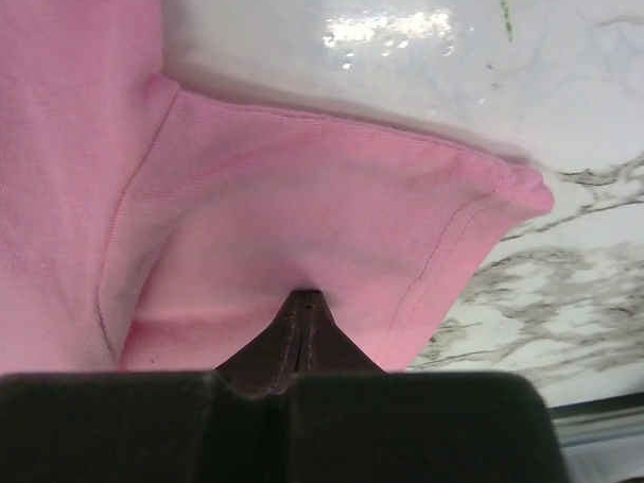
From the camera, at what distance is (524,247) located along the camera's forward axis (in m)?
0.153

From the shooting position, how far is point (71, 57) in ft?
0.278

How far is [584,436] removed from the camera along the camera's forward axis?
1.163ft

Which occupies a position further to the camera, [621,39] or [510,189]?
[510,189]

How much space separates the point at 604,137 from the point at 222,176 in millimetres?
111

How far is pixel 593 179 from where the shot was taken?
0.437ft

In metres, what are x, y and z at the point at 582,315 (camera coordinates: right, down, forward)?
(0.126, 0.036, 0.198)

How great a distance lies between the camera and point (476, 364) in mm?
217

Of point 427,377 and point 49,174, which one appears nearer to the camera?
point 427,377

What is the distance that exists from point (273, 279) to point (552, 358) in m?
0.177

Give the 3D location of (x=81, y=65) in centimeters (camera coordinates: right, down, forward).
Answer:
(-5.0, -3.6, 8.6)

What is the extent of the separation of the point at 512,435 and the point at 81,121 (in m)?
0.103

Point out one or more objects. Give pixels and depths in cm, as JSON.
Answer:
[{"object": "sleeve fabric", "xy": [301, 201], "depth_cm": 12.0}]

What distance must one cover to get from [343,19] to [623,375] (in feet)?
0.964

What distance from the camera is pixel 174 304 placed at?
0.146m

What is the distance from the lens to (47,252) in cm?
11.9

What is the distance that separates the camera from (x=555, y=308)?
0.620 feet

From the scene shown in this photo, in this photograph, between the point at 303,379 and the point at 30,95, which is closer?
the point at 303,379
